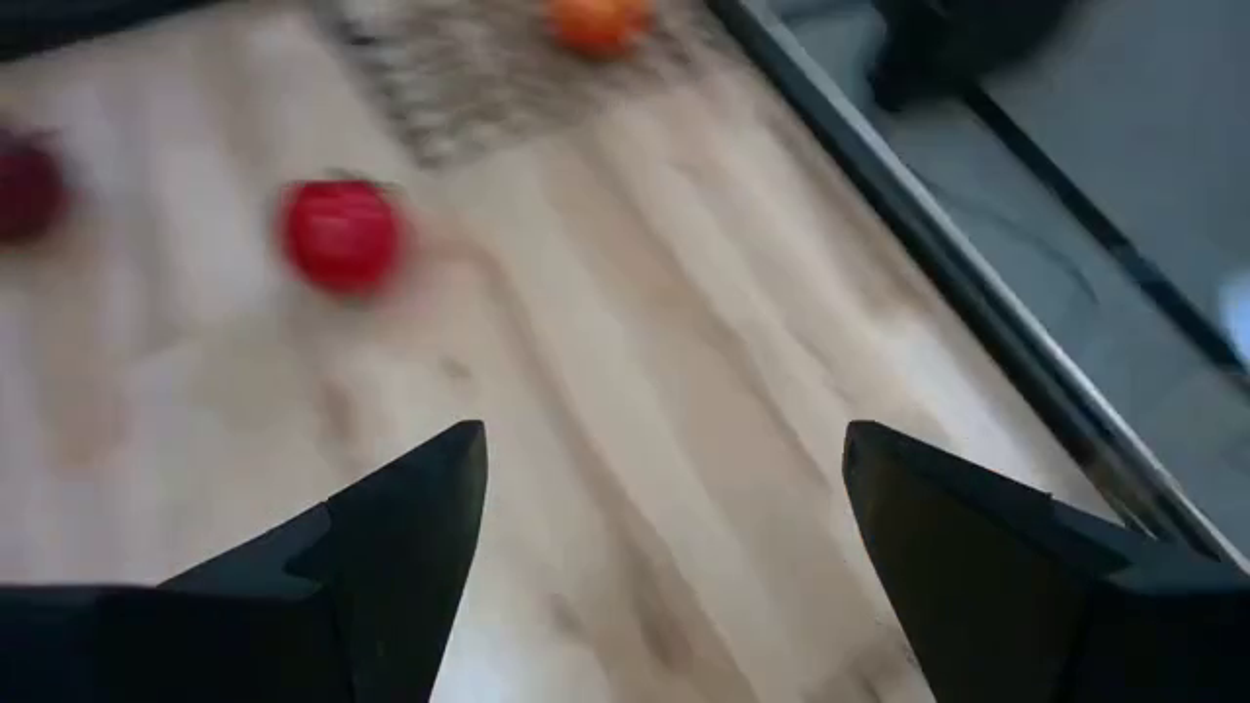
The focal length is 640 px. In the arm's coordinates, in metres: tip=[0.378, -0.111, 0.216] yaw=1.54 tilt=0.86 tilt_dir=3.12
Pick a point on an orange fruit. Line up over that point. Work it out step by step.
Orange fruit: pixel (606, 32)
Spot straight below the gripper: (647, 607)
Error right in the image ≈ -0.025 m
Error up in the image ≈ 0.352 m
Image right, in the arm's axes = (cos(yaw), sin(yaw)) = (cos(1.54), sin(1.54)) = (0.031, 1.000)
Image up, in the arm's axes = (-sin(yaw), cos(yaw)) = (-1.000, 0.031)
Move = error right × image right + error up × image up = -0.025 × (0.031, 1.000) + 0.352 × (-1.000, 0.031) = (-0.353, -0.014) m
Goal = tip + move = (0.378, -0.111) + (-0.353, -0.014) = (0.025, -0.125) m
Length of the move = √((-0.353)² + (-0.014)²) = 0.353 m
Lined up before moving (within 0.02 m)? 0.353 ≥ 0.02, so no
